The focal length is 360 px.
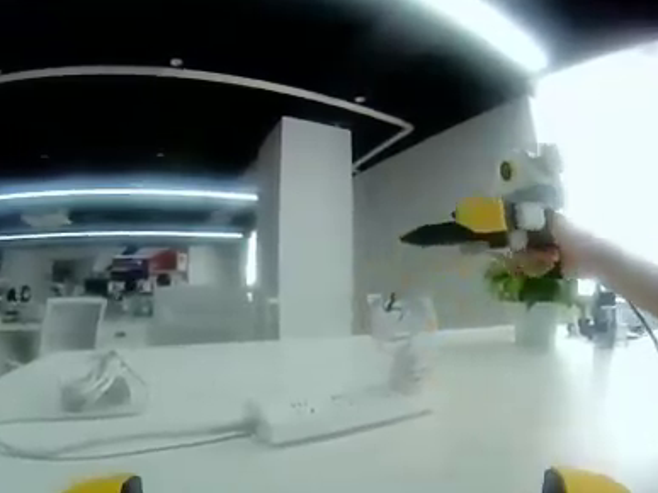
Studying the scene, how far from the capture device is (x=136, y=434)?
26.1 centimetres

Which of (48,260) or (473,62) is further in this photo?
(48,260)

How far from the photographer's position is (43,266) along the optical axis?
12.024 ft

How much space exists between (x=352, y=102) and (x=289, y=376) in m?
2.79

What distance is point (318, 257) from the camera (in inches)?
124.53

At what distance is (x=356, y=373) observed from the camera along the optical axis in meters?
0.55

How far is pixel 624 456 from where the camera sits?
180 mm

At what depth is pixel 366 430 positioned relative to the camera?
0.31 metres

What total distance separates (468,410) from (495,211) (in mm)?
223

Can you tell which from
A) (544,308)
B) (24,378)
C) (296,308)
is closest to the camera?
(24,378)

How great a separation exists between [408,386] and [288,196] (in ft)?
9.37

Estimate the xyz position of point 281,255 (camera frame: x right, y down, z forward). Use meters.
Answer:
(-0.401, 0.076, 3.038)

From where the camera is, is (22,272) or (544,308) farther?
(22,272)

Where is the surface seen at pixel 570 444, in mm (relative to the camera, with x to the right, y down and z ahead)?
(214, 163, 228)

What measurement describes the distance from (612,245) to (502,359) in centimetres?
41.4

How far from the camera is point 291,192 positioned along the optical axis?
314.1 cm

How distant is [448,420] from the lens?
0.33 m

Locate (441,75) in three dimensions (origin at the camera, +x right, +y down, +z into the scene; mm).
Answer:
(811, -1294, 2385)

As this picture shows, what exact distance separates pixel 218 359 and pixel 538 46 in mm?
2406

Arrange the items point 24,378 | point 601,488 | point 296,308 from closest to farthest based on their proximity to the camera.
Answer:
point 601,488 < point 24,378 < point 296,308

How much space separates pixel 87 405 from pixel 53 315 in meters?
1.47

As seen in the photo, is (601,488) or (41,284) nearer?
(601,488)

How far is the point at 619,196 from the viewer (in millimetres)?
1364
